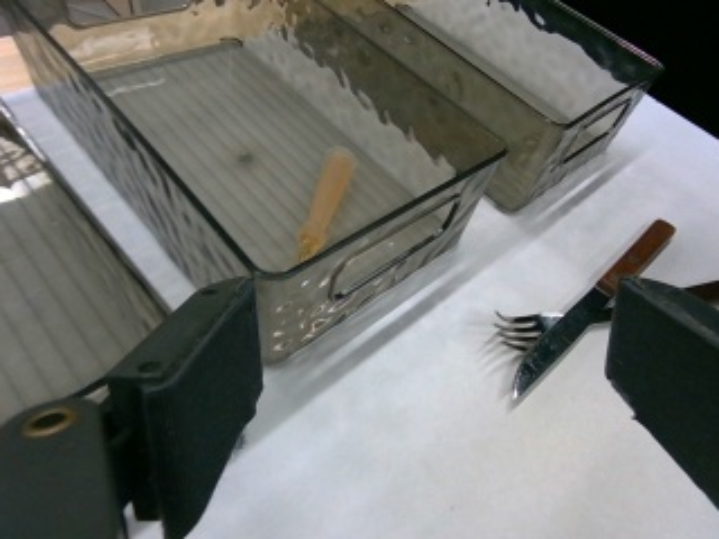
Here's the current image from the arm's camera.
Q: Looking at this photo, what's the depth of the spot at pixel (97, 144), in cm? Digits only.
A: 27.0
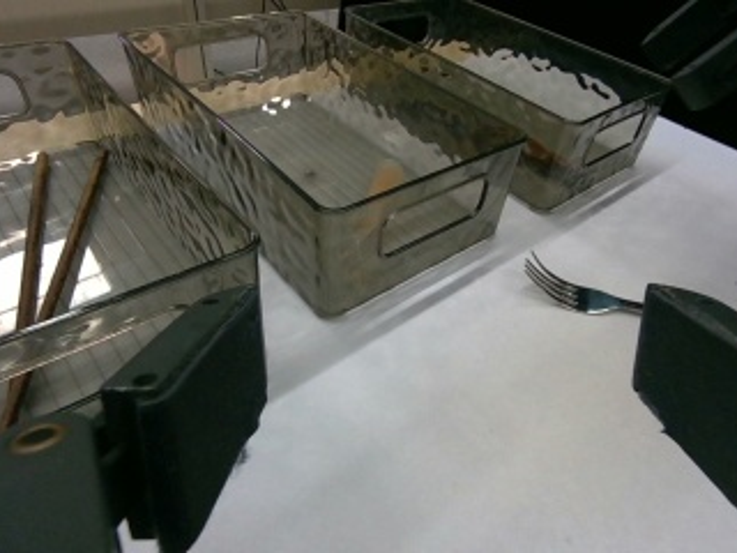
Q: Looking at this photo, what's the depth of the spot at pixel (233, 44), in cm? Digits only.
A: 42.7
